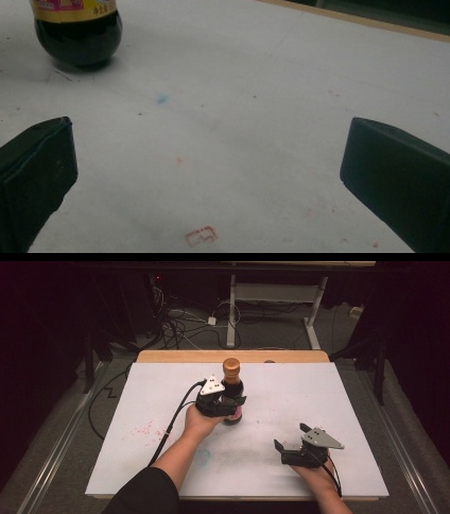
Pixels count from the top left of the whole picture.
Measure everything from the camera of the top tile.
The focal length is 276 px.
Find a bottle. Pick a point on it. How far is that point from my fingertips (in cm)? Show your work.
Where the fingertips would meet: at (207, 133), depth ≈ 11.2 cm
Bottle: at (81, 32), depth ≈ 19.6 cm
Ahead = object depth - fingertip depth = 19.6 - 11.2 = 8.4 cm
Right of the fingertips ≈ -8.3 cm
Down from the fingertips ≈ -6.7 cm
Total distance = √(ahead² + right² + down²) = √(8.4² + (-8.3)² + (-6.7)²) = 13.6 cm
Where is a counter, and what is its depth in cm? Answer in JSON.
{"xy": [272, 93], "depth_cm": 22.1}
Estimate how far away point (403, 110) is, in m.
0.22
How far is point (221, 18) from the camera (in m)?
0.34
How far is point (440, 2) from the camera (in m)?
1.17
